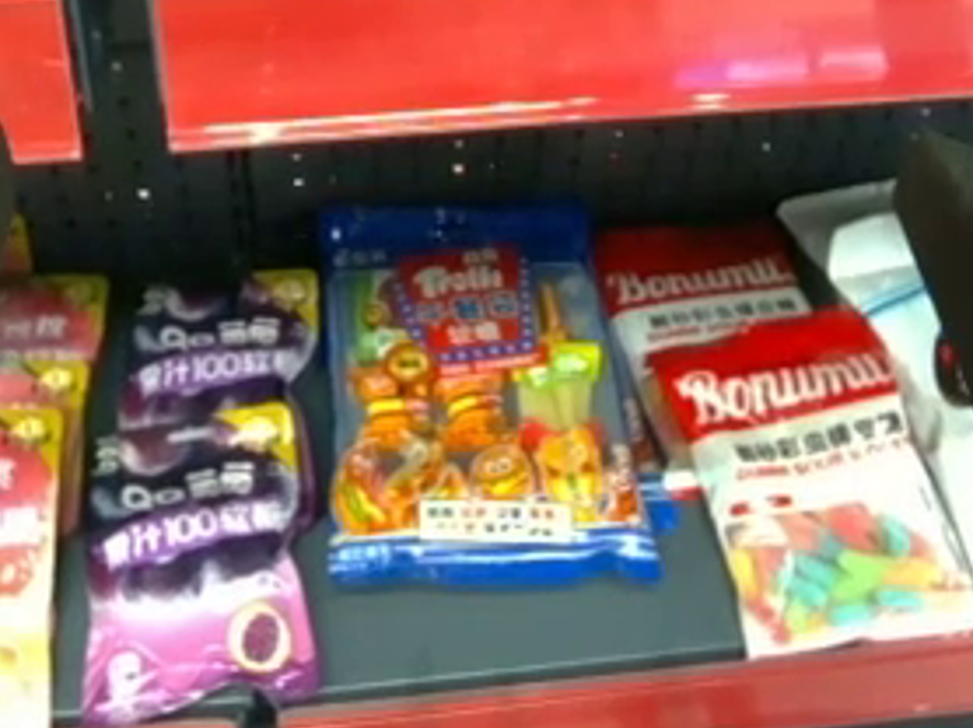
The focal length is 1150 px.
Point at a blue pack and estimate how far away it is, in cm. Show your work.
Position in the image: (484, 481)
Endpoints: (333, 399), (616, 392)
Size in the image = sqrt((616 - 333)**2 + (399 - 392)**2) = 283 px
Actual size ~ 15.3 cm
Distance from the camera = focal length * actual size / size in the image = 1150 * 15.3 / 283 = 62.2 cm
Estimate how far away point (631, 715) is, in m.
0.56
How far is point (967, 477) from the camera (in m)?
0.59
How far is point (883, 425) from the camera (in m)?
0.59
